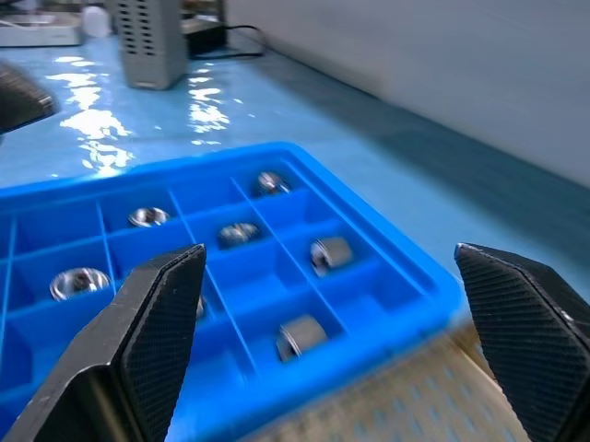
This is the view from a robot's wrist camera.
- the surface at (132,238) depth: 24.8 cm.
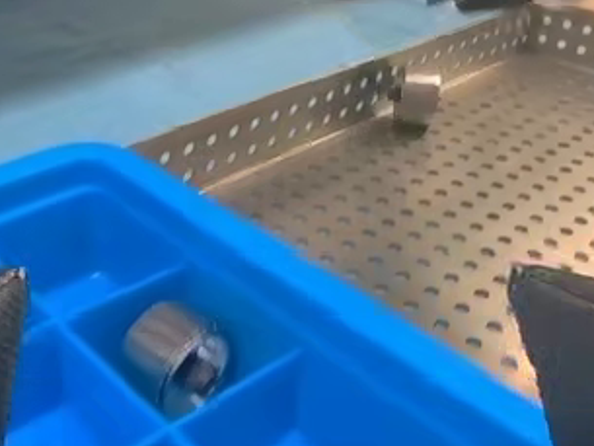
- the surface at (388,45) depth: 58.3 cm.
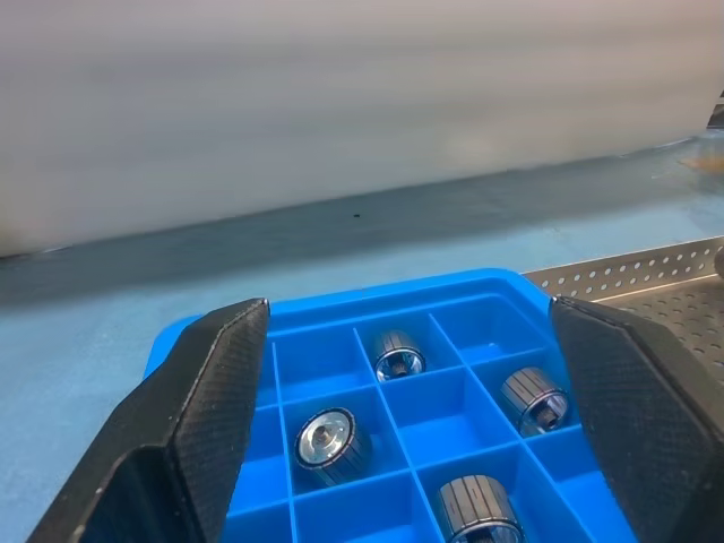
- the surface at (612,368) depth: 7.8 cm.
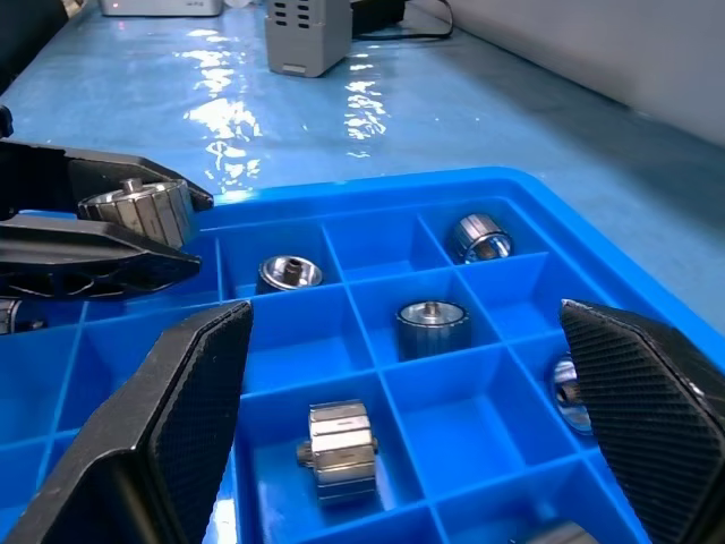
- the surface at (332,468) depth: 14.4 cm.
